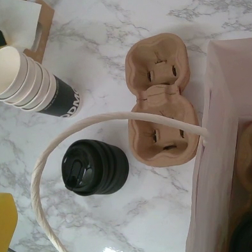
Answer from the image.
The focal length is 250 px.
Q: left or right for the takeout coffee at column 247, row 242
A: Right.
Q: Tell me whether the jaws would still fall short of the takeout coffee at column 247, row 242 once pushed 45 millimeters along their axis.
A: yes
